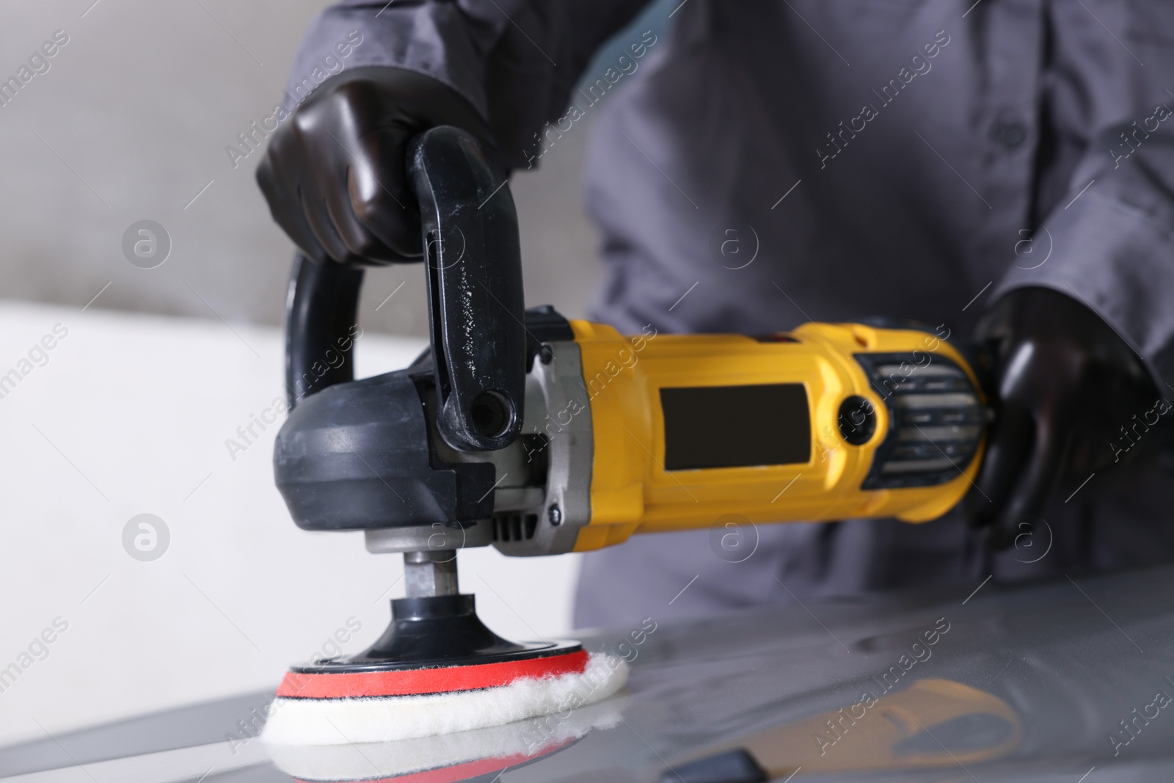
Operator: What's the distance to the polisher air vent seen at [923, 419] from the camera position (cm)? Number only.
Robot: 75.4
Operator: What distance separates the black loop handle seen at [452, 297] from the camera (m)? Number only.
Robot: 0.581
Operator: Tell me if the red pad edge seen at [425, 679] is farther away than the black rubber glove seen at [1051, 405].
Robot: Nope
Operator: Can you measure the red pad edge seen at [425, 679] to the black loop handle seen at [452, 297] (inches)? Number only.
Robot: 6.7
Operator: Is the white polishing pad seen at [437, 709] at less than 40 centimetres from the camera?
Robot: Nope
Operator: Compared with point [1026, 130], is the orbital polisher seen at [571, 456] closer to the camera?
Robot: Yep
